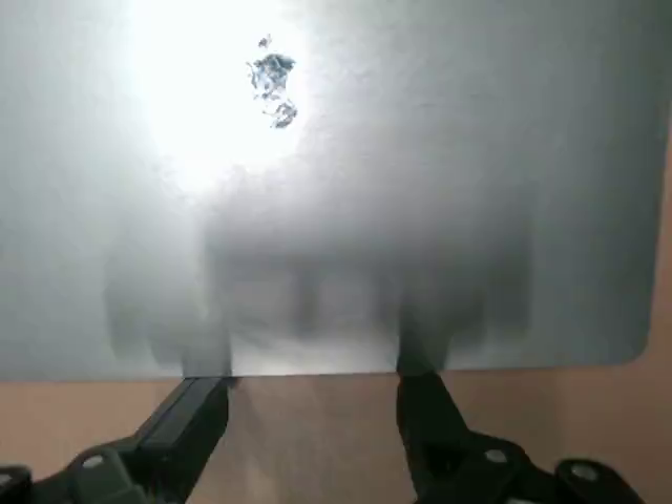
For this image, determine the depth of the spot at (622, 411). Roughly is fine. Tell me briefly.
I'd estimate 159 mm.

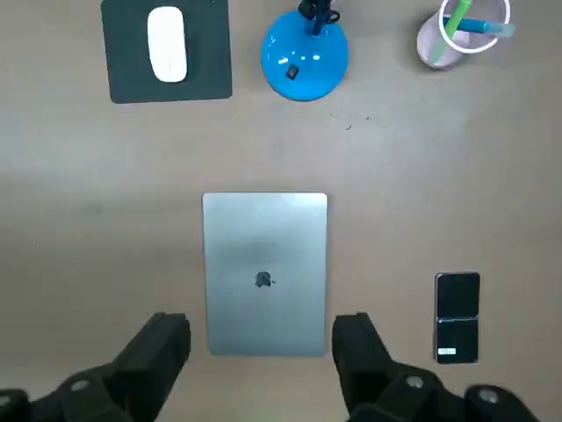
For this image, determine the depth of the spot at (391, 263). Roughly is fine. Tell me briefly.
I'd estimate 595 mm.

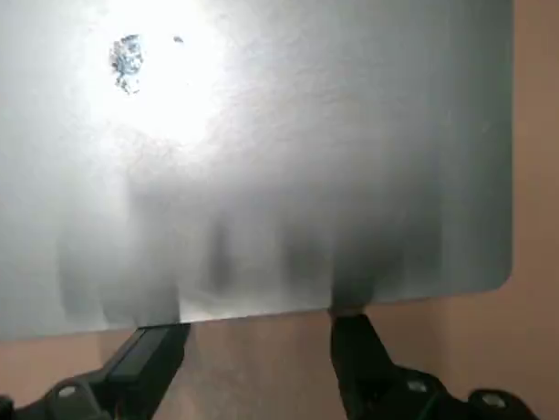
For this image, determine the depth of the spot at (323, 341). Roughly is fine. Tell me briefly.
I'd estimate 163 mm.

